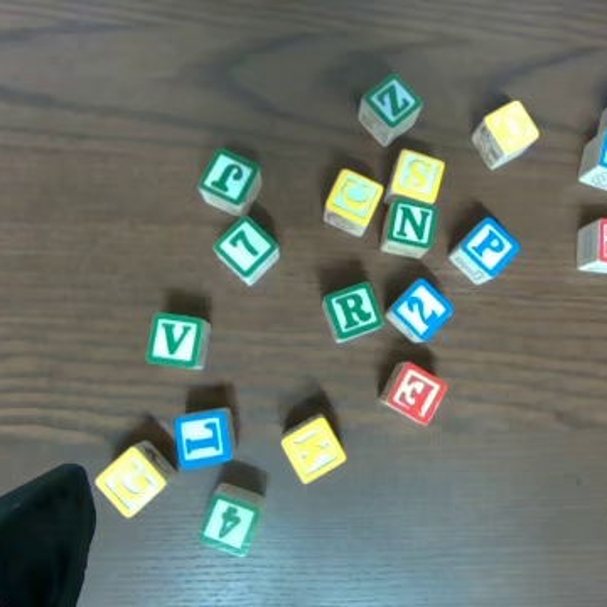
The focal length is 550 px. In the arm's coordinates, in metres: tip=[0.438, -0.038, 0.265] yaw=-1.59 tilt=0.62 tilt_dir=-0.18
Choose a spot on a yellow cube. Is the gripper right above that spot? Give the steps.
Yellow cube: pixel (311, 445)
Where the gripper would land: (302, 421)
Offset right in the picture: about 0.006 m
Offset up in the picture: about -0.014 m
Picture right, in the arm's axes = (cos(yaw), sin(yaw)) = (cos(-1.59), sin(-1.59)) = (-0.019, -1.000)
Picture up, in the arm's axes = (-sin(yaw), cos(yaw)) = (1.000, -0.019)
Move = offset right * picture right + offset up * picture up = 0.006 * (-0.019, -1.000) + (-0.014) * (1.000, -0.019) = (-0.014, -0.006) m
Goal = tip + move = (0.438, -0.038) + (-0.014, -0.006) = (0.424, -0.044) m
Distance to move = sqrt((-0.014)^2 + (-0.006)^2) = 0.015 m
Lined up (within 0.02 m)? 0.015 < 0.02, so yes
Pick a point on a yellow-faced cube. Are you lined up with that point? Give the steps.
Yellow-faced cube: pixel (353, 201)
Where the gripper would land: (302, 421)
Offset right in the picture: about 0.029 m
Offset up in the picture: about 0.139 m
Picture right, in the arm's axes = (cos(yaw), sin(yaw)) = (cos(-1.59), sin(-1.59)) = (-0.019, -1.000)
Picture up, in the arm's axes = (-sin(yaw), cos(yaw)) = (1.000, -0.019)
Move = offset right * picture right + offset up * picture up = 0.029 * (-0.019, -1.000) + 0.139 * (1.000, -0.019) = (0.138, -0.032) m
Goal = tip + move = (0.438, -0.038) + (0.138, -0.032) = (0.576, -0.070) m
Distance to move = sqrt(0.138^2 + (-0.032)^2) = 0.142 m
Lined up (within 0.02 m)? 0.142 >= 0.02, so no
